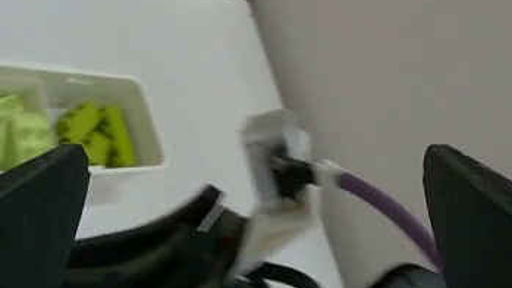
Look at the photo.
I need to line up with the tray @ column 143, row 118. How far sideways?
13.1 cm to the left
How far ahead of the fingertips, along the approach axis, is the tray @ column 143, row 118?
25.2 cm
